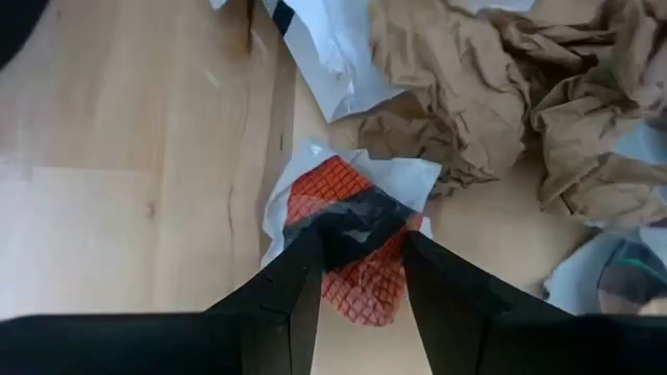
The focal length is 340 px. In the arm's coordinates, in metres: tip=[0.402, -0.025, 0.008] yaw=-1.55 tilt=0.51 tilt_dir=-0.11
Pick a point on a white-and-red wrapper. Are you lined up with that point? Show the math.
White-and-red wrapper: pixel (359, 292)
Spot straight below the gripper: (367, 249)
Offset right in the image ≈ -0.003 m
Offset up in the image ≈ -0.013 m
Image right, in the arm's axes = (cos(yaw), sin(yaw)) = (cos(-1.55), sin(-1.55)) = (0.021, -1.000)
Image up, in the arm's axes = (-sin(yaw), cos(yaw)) = (1.000, 0.021)
Move = offset right × image right + offset up × image up = -0.003 × (0.021, -1.000) + (-0.013) × (1.000, 0.021) = (-0.013, 0.003) m
Goal = tip + move = (0.402, -0.025) + (-0.013, 0.003) = (0.389, -0.022) m
Distance to move = √((-0.013)² + 0.003²) = 0.013 m
Lined up (within 0.02 m)? 0.013 < 0.02, so yes
